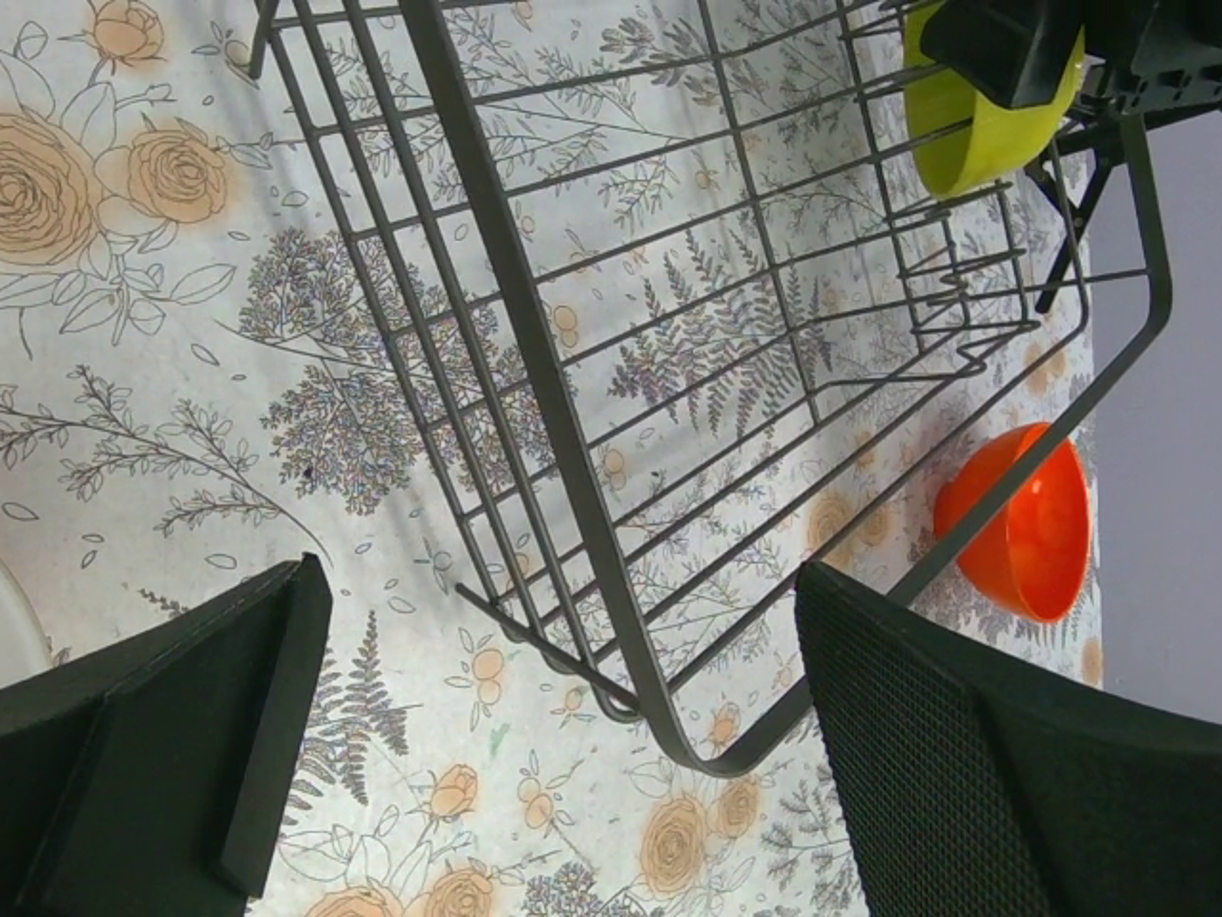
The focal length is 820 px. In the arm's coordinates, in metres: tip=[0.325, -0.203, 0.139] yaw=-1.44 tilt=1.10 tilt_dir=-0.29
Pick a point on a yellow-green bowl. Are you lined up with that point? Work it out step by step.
Yellow-green bowl: pixel (993, 148)
Going straight down, the gripper lands at: (291, 552)
Offset right in the picture ≈ 0.266 m
Offset up in the picture ≈ 0.174 m
Picture right, in the arm's axes = (cos(yaw), sin(yaw)) = (cos(-1.44), sin(-1.44)) = (0.130, -0.991)
Picture up, in the arm's axes = (-sin(yaw), cos(yaw)) = (0.991, 0.130)
Move = offset right × picture right + offset up × picture up = 0.266 × (0.130, -0.991) + 0.174 × (0.991, 0.130) = (0.207, -0.241) m
New position = tip + move = (0.325, -0.203) + (0.207, -0.241) = (0.532, -0.444) m
Length of the move = √(0.207² + (-0.241)²) = 0.318 m
Lined up (within 0.02 m)? 0.318 ≥ 0.02, so no
